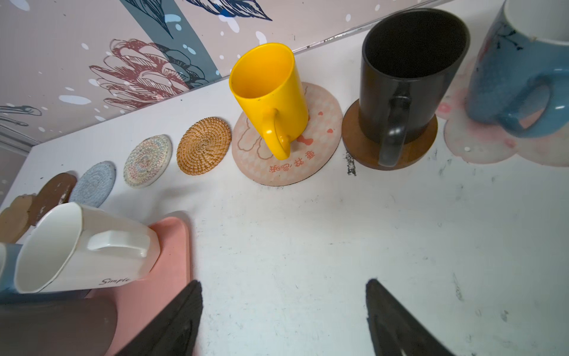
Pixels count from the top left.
<question>Required end-effector translation to the yellow cup @ <265, 85> (metres)? Digits only. Positive means right and up and forward.</question>
<answer>[-0.021, +0.066, +0.235]</answer>
<question>How far does the white cup @ <86, 249> sit to either side of the jaws (metres)? Digits only. Use signs: + is right.</question>
<answer>-0.193</answer>
<question>which direction should the robot hand go, and how much, to face the dark brown disc coaster @ <362, 147> straight on
In metres, please. Digits only. Use signs: + is right and up.</question>
<answer>[+0.102, +0.003]</answer>
<question>Could you tell me how far to the left or right the light blue cup @ <520, 76> is from the fingers (metres)? Digits only. Count right as positive.</question>
<answer>+0.192</answer>
<question>how far is the big pink round cartoon coaster @ <313, 149> away from the gripper tips
In metres, please. Digits only.</question>
<answer>0.209</answer>
<question>How far in the gripper's pointing direction does the dark brown disc coaster @ <362, 147> lie beyond the fingertips (metres)? Digits only.</question>
<answer>0.178</answer>
<question>how far do I still have to push forward to be even with the light blue cup @ <520, 76>
In metres, please. Digits only.</question>
<answer>0.112</answer>
